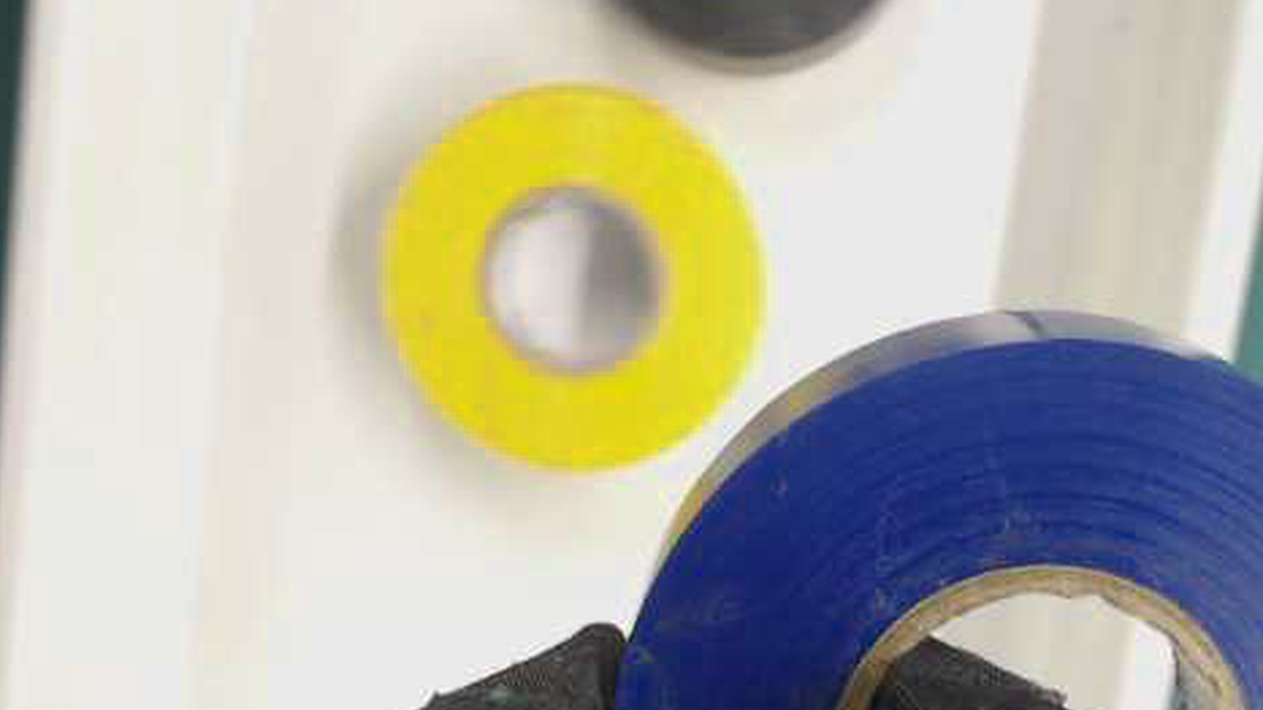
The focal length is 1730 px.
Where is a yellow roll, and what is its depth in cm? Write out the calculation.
Position in the image: (603, 144)
Opposite edges: (438, 144), (708, 414)
Apparent size = sqrt((708 - 438)^2 + (414 - 144)^2) = 382 px
Real size ≈ 7.3 cm
Distance = focal length * real size / apparent size = 1730 * 7.3 / 382 = 33.1 cm
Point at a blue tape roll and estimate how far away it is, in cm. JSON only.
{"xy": [996, 443], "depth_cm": 13.6}
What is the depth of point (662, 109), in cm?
34.8
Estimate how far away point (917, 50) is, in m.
0.35
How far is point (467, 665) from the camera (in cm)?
36.6
